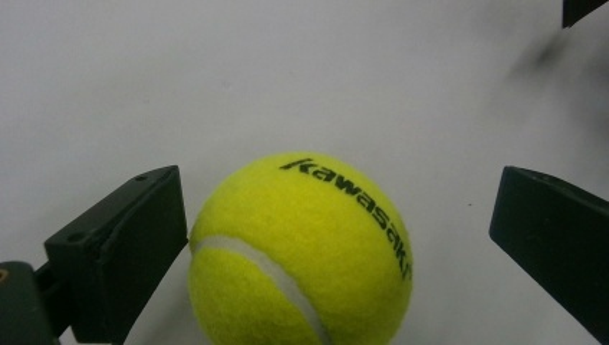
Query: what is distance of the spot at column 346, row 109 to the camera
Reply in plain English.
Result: Depth: 0.168 m.
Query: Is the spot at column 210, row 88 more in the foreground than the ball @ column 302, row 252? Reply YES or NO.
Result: NO
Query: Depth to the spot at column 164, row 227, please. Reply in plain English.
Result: It's roughly 0.080 m from the lens.
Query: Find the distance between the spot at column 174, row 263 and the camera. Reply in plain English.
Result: That's 0.110 m.
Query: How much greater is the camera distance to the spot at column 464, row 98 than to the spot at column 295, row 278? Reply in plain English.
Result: Looks like 0.128 m.
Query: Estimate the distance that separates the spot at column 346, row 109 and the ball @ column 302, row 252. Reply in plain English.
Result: Just about 0.116 m.
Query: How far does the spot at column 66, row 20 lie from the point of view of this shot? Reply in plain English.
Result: Looks like 0.150 m.
